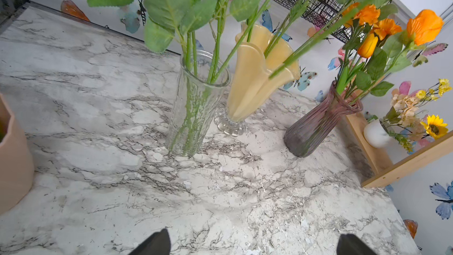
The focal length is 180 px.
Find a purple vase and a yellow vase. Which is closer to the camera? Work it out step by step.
Purple vase: pixel (309, 131), depth ≈ 48.5 cm
Yellow vase: pixel (253, 87), depth ≈ 35.4 cm
Compare the depths: 35.4 < 48.5
Closer to the camera: yellow vase
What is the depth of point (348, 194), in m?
0.577
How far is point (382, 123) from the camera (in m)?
0.641
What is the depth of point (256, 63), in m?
0.322
